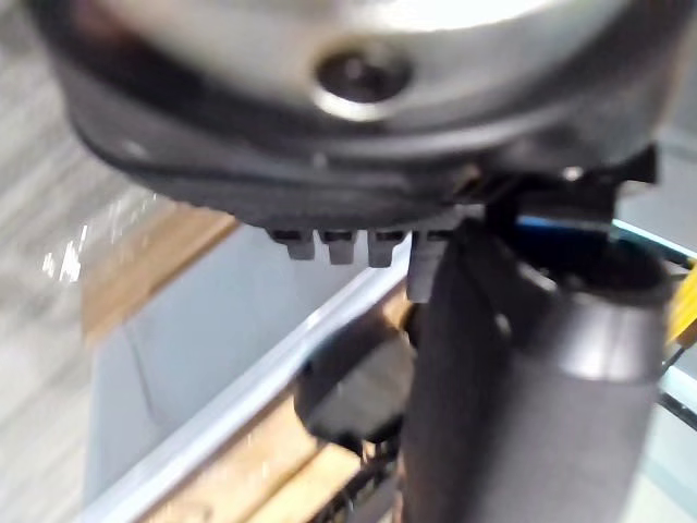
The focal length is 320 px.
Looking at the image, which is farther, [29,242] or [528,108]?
[29,242]

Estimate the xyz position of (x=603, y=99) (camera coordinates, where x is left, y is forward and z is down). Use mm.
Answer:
(-34, 45, -25)

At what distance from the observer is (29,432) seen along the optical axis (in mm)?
885

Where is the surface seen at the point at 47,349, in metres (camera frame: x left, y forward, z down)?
(0.761, 0.768, 0.169)

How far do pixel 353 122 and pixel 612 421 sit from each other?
2.17 inches

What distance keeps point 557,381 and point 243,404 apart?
0.392m

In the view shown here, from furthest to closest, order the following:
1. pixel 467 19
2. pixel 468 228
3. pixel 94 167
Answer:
1. pixel 94 167
2. pixel 468 228
3. pixel 467 19

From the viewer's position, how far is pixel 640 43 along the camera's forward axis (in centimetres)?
4.0

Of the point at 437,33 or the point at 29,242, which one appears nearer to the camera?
the point at 437,33

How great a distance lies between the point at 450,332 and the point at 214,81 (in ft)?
0.178

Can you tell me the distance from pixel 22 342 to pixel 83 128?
1.012 meters

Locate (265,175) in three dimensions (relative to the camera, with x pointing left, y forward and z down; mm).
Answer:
(16, 53, -17)

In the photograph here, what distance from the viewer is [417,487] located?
68 millimetres

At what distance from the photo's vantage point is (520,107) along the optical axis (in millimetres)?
45

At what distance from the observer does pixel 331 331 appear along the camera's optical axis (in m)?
0.365

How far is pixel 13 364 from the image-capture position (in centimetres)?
74.1

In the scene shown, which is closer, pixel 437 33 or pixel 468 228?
pixel 437 33

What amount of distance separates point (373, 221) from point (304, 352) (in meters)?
0.315

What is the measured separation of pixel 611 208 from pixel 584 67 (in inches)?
0.86

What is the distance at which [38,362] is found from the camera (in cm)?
77.5

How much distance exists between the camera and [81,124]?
0.159ft

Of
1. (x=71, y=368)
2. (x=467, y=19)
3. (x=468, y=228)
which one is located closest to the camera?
(x=467, y=19)

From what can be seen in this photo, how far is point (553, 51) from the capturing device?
41mm
